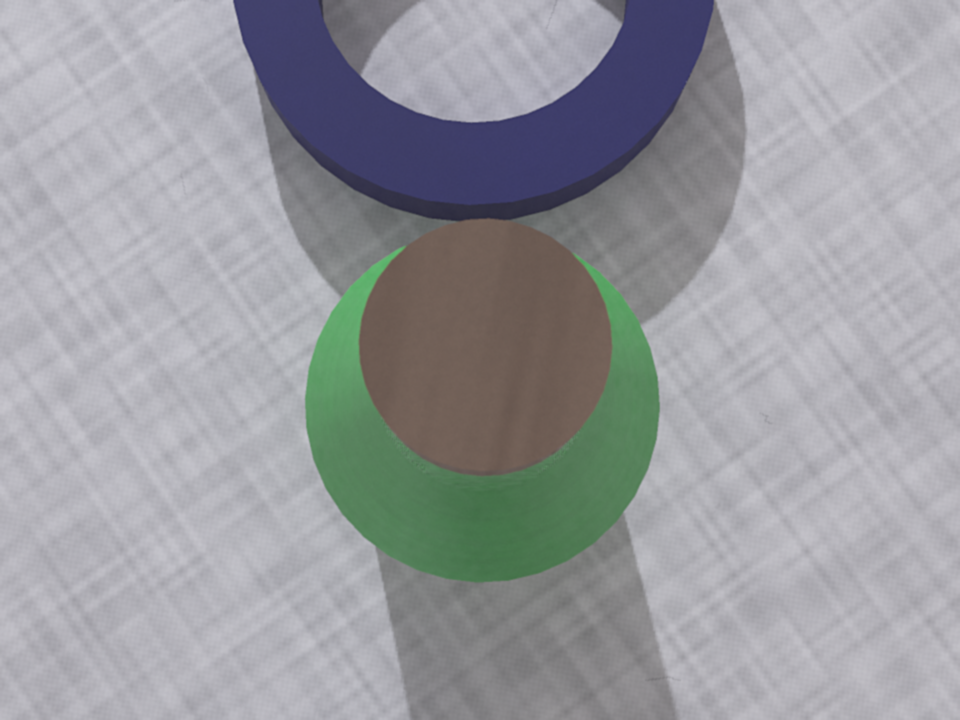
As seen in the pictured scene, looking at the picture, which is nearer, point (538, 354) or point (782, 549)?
point (538, 354)

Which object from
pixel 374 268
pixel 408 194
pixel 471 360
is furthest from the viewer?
pixel 408 194

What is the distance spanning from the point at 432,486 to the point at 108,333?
0.198 m

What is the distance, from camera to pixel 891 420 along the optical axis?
447 millimetres

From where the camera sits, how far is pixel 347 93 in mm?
430

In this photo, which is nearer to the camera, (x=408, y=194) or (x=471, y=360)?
(x=471, y=360)

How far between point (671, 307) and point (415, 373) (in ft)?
0.789

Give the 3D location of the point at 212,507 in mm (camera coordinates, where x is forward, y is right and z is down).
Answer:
(444, -65, 36)

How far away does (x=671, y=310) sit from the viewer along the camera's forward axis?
44.9cm

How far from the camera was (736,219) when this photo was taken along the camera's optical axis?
0.451 meters

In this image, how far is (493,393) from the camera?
0.215 metres

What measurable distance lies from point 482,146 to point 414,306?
21.7 cm

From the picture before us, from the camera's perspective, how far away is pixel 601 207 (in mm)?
452

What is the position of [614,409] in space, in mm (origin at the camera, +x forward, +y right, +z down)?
(282, 21, 8)

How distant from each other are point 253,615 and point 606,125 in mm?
145

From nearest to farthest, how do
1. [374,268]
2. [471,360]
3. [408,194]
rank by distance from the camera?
[471,360]
[374,268]
[408,194]

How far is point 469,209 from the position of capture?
1.421ft

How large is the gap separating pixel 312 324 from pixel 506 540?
0.171 metres

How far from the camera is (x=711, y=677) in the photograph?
0.440 m

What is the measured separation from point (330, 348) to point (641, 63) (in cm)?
16.1

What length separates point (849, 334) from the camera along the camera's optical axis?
1.472 feet

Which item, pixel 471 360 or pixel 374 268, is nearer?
pixel 471 360

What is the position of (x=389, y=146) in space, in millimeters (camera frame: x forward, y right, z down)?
(429, -21, -50)
